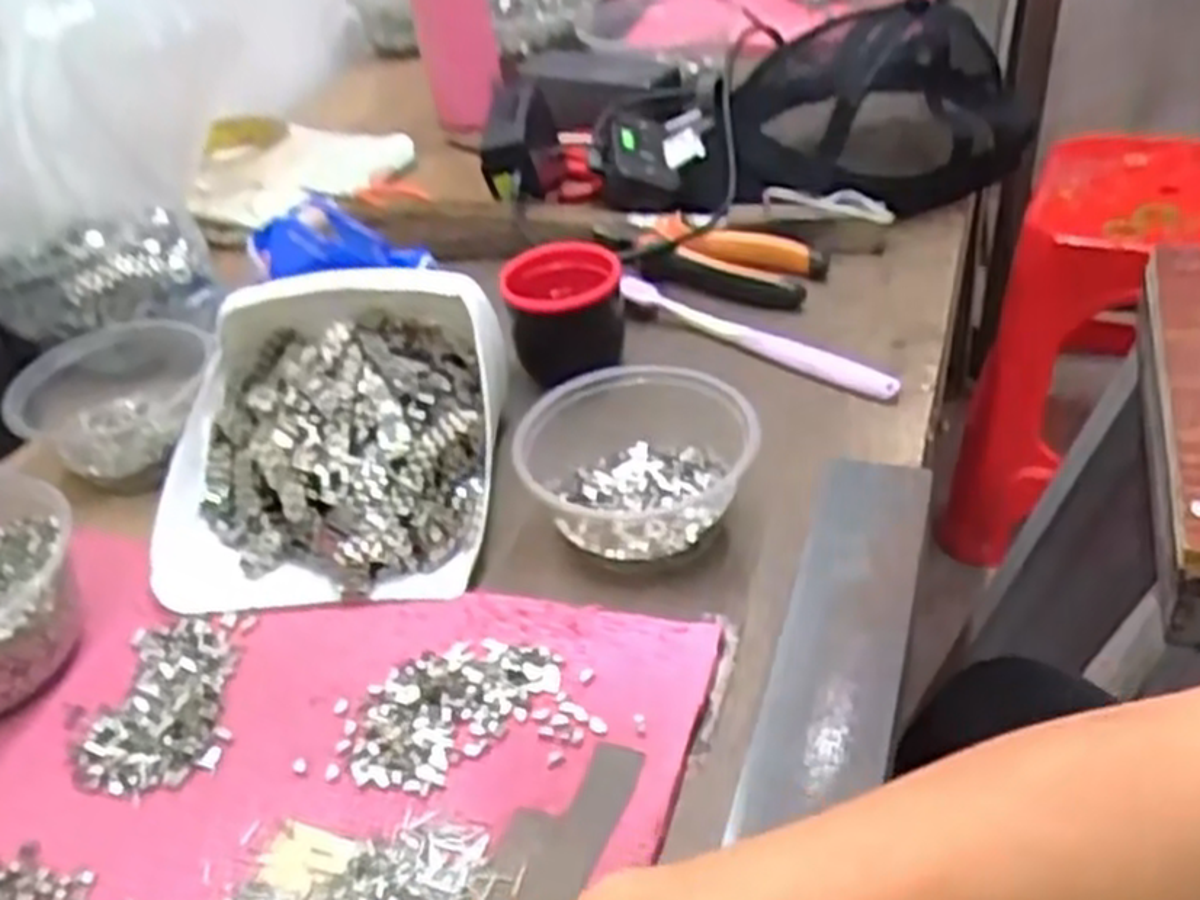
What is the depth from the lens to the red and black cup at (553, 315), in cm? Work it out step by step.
Edges: (554, 241), (553, 387)
Real size across the line of sight ~ 8.1 cm
Size in the image = sqrt((554 - 553)**2 + (387 - 241)**2) = 146 px
Focal length ~ 1110 px
Depth = focal length * real size / size in the image = 1110 * 8.1 / 146 = 61.6 cm
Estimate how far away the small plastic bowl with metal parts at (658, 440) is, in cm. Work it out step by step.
Edges: (511, 445), (760, 445)
Real size across the line of sight ~ 11.4 cm
Size in the image = 760 - 511 = 249 px
Depth = focal length * real size / size in the image = 1110 * 11.4 / 249 = 50.8 cm
